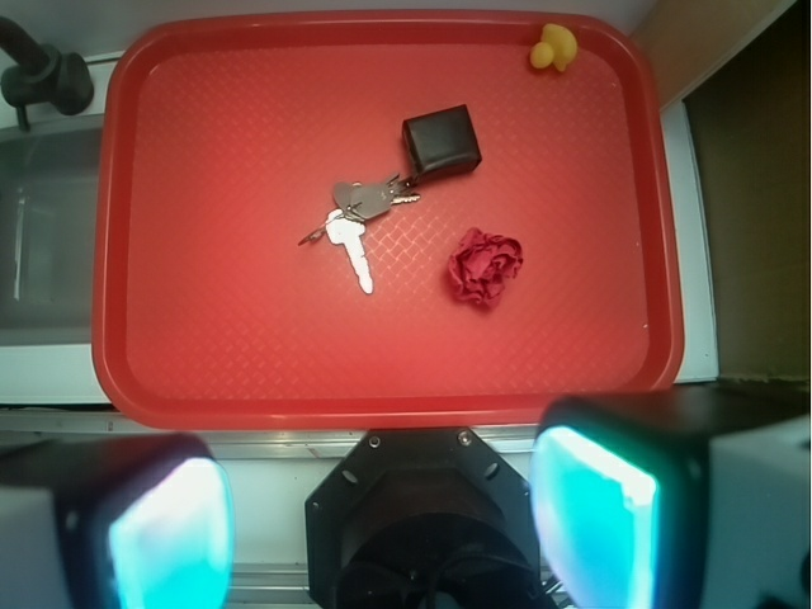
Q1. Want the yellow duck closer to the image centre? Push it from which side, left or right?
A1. right

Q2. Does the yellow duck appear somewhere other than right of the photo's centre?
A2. no

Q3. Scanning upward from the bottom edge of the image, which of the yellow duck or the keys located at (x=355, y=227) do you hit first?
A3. the keys

